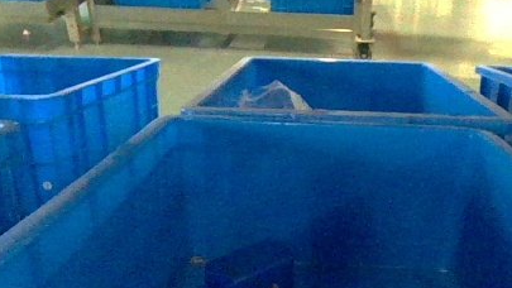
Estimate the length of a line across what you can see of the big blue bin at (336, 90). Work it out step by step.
Actual span ≈ 34.2 cm
Opposite edges: (214, 83), (486, 100)
Span in pixels = √((486 - 214)² + (100 - 83)²) = 273 px
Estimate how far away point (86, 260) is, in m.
0.313
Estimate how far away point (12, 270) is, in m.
0.235
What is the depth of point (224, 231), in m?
0.537
